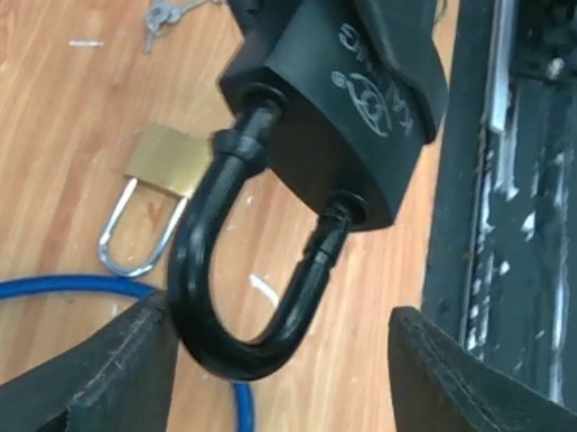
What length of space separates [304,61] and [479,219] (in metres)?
0.406

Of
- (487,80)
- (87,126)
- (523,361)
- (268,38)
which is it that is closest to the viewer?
(268,38)

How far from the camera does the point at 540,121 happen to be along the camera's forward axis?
551 mm

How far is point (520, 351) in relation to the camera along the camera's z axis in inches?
18.87

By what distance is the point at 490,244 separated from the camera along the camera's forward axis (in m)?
0.508

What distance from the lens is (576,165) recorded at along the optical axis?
537mm

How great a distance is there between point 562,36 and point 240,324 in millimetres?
361

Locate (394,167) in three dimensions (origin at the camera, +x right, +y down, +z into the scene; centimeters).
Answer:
(2.4, -1.1, 15.3)

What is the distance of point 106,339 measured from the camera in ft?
0.377

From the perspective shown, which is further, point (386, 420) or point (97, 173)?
point (97, 173)

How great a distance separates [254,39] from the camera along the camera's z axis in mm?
146

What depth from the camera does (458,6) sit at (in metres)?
0.590

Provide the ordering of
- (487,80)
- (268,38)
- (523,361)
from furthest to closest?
(487,80)
(523,361)
(268,38)

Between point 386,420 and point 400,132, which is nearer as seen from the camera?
point 400,132

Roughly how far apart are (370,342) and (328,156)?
1.134 feet

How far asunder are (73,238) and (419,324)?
1.297ft

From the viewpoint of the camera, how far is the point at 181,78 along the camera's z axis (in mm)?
536

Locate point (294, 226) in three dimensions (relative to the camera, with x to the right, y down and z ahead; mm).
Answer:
(4, 8, 499)

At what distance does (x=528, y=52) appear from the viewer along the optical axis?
565mm

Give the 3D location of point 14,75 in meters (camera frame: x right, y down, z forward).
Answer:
(-0.214, -0.110, 0.524)

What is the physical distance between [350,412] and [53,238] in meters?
0.243

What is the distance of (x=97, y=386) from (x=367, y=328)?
0.397 meters

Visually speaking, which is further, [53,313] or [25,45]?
[25,45]
